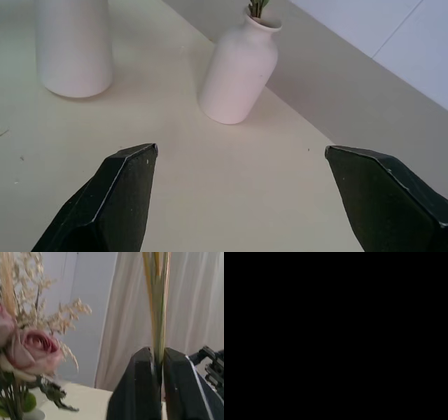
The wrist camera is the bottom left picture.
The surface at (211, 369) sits 14 inches from the camera.
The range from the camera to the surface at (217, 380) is 14 inches.
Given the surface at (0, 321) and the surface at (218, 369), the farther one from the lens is the surface at (218, 369).
